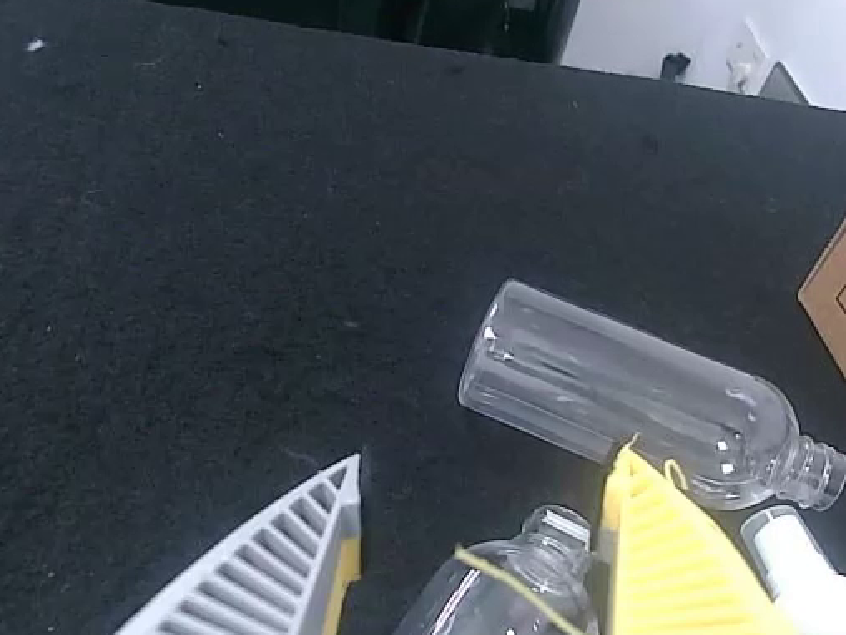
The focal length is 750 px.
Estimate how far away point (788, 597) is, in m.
0.21
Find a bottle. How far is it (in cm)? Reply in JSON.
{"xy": [557, 371], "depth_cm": 22.8}
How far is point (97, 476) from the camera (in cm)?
21.4
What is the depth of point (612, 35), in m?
1.78
